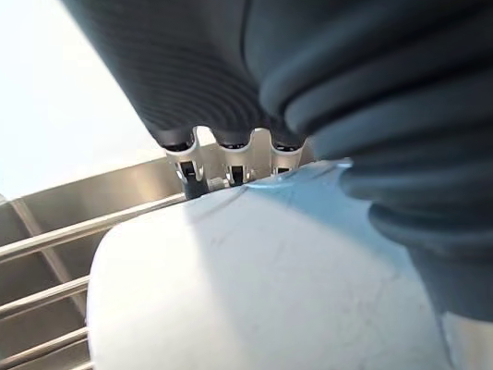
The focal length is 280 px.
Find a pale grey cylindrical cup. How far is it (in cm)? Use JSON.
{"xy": [270, 310], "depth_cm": 6.7}
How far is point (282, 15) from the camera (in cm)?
5.0
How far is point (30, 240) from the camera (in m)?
0.216
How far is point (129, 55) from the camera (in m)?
0.066
